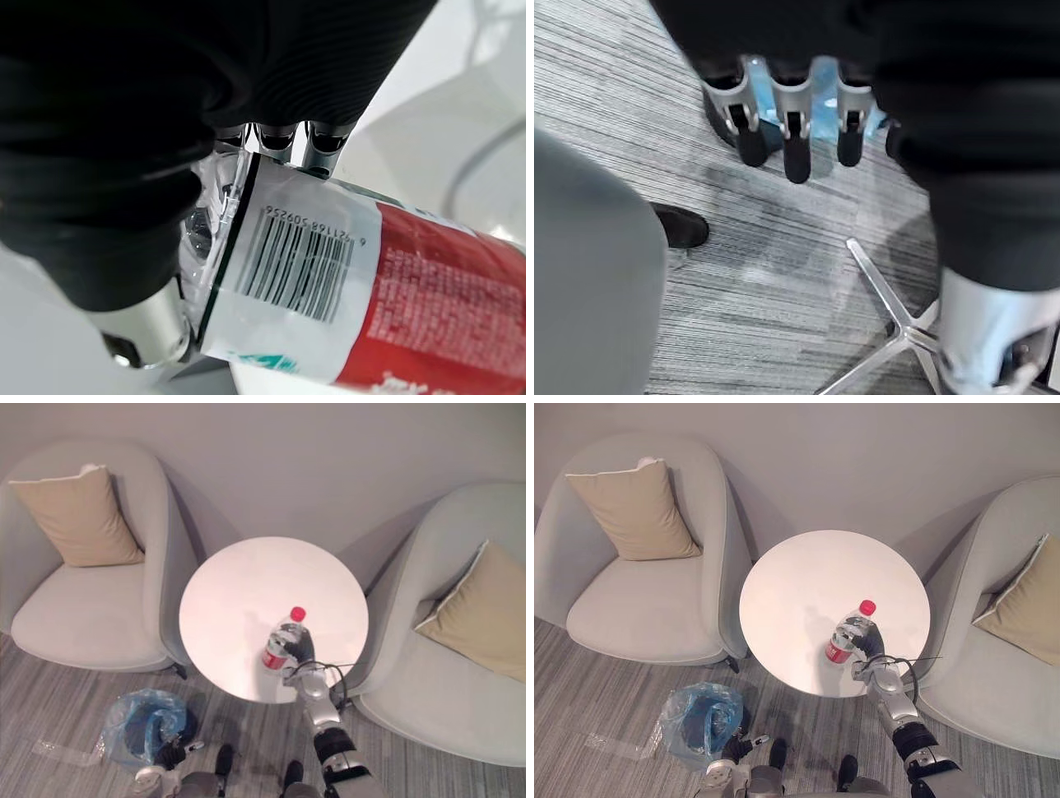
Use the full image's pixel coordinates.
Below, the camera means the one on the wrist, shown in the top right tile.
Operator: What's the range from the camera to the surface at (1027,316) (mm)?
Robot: The image puts the surface at (1027,316) at a depth of 55 millimeters.
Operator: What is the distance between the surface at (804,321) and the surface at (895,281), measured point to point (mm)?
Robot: The Euclidean distance from the surface at (804,321) to the surface at (895,281) measures 217 millimeters.
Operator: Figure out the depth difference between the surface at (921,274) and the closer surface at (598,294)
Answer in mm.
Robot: Relative to the camera, the surface at (921,274) is deeper than the surface at (598,294) by 555 millimeters.
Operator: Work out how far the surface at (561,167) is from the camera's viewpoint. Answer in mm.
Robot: The scene depth at the surface at (561,167) is 128 millimeters.
